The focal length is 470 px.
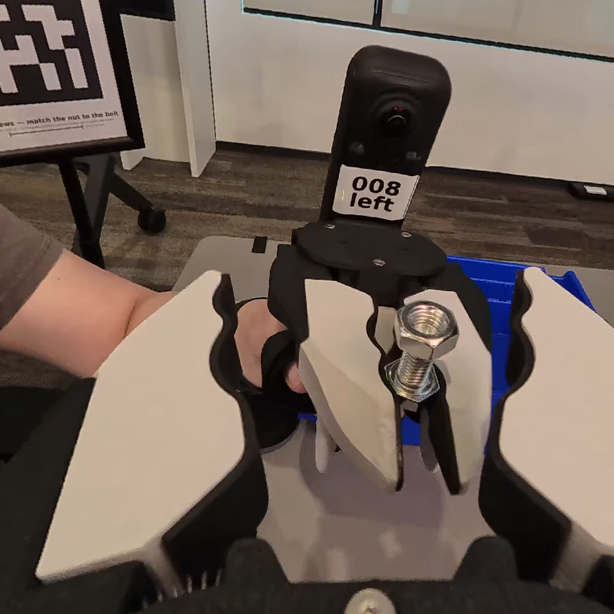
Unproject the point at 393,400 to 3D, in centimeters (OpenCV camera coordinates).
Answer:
(2.7, 2.7, 13.5)

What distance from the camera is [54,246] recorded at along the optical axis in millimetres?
449

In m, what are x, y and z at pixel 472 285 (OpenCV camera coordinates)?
(0.078, -0.011, 0.204)

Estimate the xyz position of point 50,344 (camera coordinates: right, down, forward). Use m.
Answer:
(-0.212, 0.029, 0.444)

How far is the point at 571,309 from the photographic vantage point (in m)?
0.099

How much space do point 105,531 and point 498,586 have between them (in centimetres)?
5.1

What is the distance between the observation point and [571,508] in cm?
6.1

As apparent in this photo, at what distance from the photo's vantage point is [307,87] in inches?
105.42

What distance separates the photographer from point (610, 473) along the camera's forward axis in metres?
0.065

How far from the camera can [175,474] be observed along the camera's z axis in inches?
2.95

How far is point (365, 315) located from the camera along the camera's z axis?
0.567ft

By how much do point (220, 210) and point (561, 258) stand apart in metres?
1.700

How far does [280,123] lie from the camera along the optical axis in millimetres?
2829

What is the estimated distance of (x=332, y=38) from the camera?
250.7 centimetres
